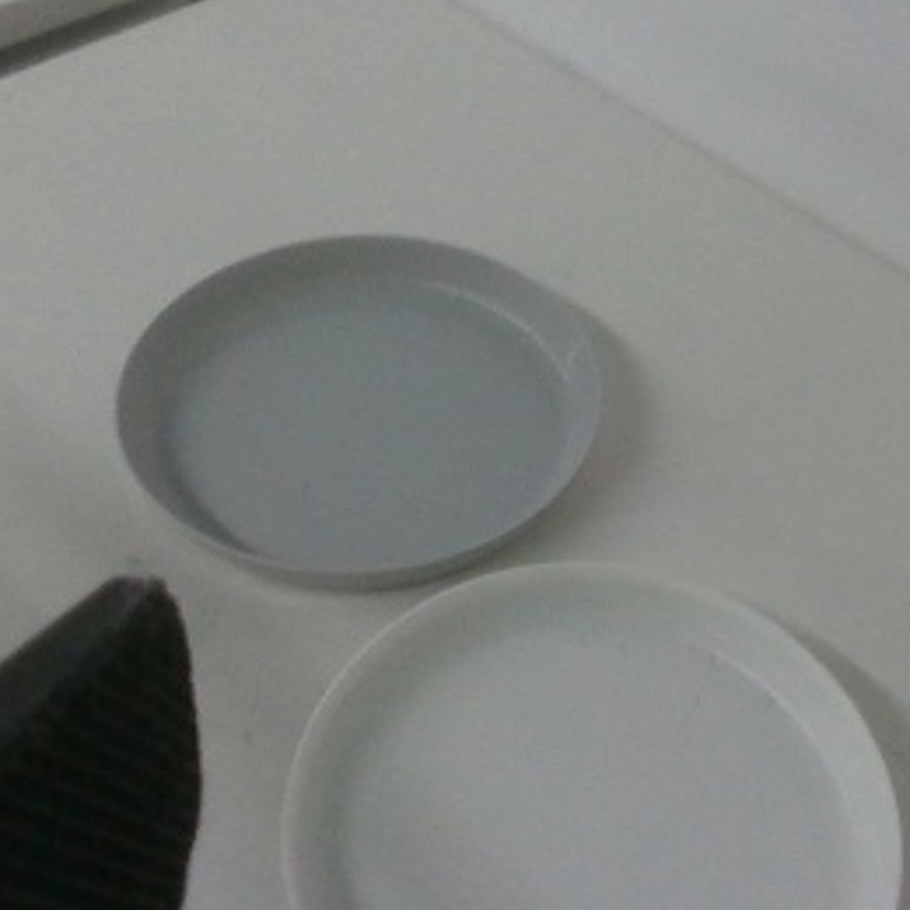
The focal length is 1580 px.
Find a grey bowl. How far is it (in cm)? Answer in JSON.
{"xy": [362, 407], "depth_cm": 62.4}
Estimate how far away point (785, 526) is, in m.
0.60
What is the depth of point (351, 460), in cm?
60.5
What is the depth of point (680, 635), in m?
0.56
